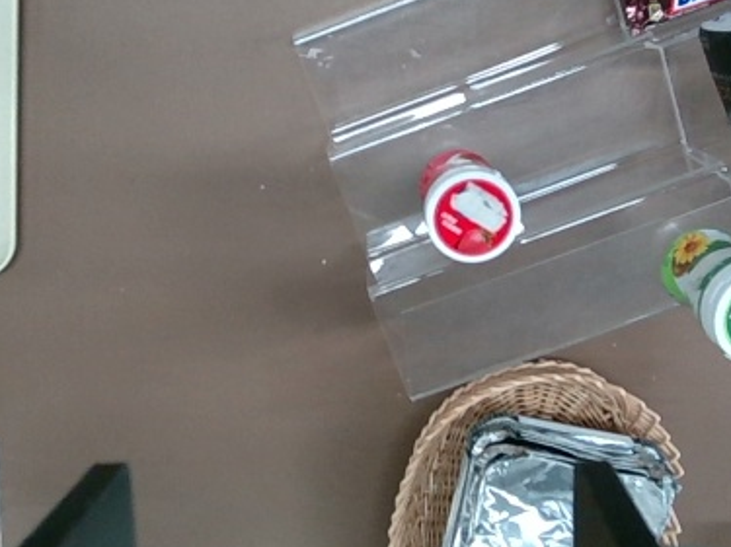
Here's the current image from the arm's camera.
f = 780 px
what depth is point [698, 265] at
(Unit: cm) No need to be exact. It's about 40 centimetres away.
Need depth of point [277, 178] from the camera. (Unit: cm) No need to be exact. It's 59 centimetres away.
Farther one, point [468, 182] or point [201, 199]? Point [201, 199], by depth.
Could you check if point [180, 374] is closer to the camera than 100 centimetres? yes
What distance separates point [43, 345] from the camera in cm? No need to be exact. Around 64 centimetres.
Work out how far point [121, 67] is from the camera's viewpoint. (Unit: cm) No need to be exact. That's 57 centimetres.
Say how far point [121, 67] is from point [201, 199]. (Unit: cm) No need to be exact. approx 11 centimetres
